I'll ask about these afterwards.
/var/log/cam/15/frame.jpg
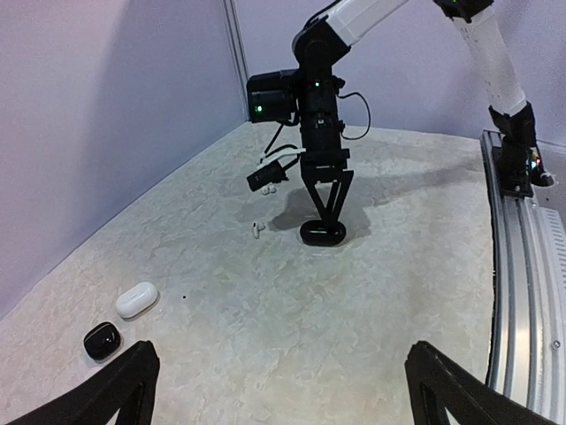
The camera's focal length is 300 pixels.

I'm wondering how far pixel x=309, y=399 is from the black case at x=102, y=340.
Roughly 10.3 inches in a straight line.
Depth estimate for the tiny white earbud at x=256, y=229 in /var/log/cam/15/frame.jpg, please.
Roughly 18.8 inches.
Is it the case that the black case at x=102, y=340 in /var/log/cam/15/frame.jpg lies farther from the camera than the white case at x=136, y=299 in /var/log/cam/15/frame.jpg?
No
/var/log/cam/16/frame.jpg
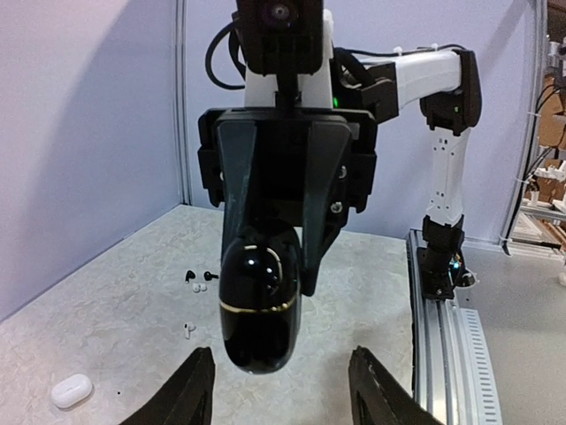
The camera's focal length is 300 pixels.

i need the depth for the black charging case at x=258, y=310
Roughly 2.9 inches.
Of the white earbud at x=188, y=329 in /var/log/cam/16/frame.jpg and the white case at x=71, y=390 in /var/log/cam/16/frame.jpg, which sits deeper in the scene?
It's the white earbud.
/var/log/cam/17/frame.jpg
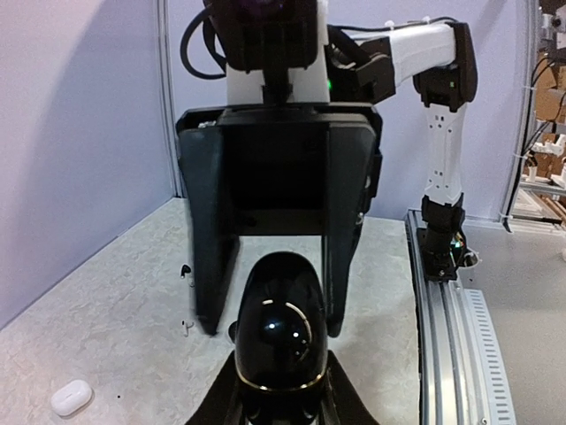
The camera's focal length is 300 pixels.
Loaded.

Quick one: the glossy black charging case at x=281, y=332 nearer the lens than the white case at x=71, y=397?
Yes
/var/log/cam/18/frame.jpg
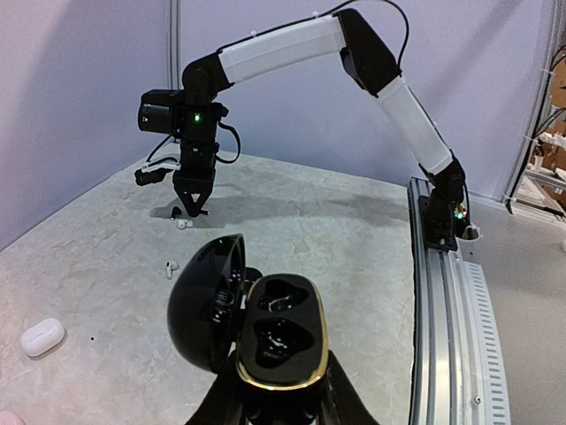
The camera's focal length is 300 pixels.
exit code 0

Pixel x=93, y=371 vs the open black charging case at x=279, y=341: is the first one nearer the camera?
No
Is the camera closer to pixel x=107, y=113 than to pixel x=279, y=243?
No
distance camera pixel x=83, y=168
Around 23.8 inches.
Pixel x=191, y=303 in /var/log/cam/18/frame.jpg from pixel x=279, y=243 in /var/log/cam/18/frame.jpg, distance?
Just about 16.8 inches.
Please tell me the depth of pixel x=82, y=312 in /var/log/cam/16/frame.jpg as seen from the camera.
It's 18.0 inches away.
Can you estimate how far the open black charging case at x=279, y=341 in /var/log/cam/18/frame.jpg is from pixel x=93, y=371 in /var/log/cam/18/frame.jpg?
~12.9 inches
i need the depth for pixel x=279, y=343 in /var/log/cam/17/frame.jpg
2.8 inches.
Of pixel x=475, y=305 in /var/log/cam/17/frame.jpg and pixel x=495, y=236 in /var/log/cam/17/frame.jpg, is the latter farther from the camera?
Yes
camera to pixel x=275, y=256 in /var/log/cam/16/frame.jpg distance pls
About 3.3 inches.
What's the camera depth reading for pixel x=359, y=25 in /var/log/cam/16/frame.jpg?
About 25.6 inches.
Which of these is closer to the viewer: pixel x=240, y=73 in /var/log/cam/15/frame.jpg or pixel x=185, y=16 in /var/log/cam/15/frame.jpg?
Pixel x=185, y=16 in /var/log/cam/15/frame.jpg sits closer.
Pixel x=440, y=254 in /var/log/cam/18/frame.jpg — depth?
I'd estimate 19.6 inches.
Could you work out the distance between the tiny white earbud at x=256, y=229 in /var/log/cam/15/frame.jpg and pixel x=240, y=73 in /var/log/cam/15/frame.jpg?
Around 25.6 inches.
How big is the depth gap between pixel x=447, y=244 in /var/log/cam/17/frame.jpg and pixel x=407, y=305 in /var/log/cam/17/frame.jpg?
It's 3.3 inches farther away.
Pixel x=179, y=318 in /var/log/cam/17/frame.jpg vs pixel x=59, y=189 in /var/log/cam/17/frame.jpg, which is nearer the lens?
The closer one is pixel x=179, y=318 in /var/log/cam/17/frame.jpg.
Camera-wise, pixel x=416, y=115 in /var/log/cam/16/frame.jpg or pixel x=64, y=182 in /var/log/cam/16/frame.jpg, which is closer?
pixel x=64, y=182 in /var/log/cam/16/frame.jpg
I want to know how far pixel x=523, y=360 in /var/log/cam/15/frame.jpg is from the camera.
The camera is 8.6 inches from pixel x=523, y=360 in /var/log/cam/15/frame.jpg.
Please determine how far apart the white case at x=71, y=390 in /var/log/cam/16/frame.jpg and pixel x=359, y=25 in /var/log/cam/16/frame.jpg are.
Close to 36.6 inches.
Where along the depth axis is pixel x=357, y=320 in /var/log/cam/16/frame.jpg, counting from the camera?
Maybe 19.1 inches.
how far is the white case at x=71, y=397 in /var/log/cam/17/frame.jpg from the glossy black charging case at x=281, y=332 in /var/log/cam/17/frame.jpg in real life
They're about 15.9 inches apart.
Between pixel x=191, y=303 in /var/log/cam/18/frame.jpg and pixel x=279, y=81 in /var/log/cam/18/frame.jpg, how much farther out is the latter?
Looks like 26.8 inches.
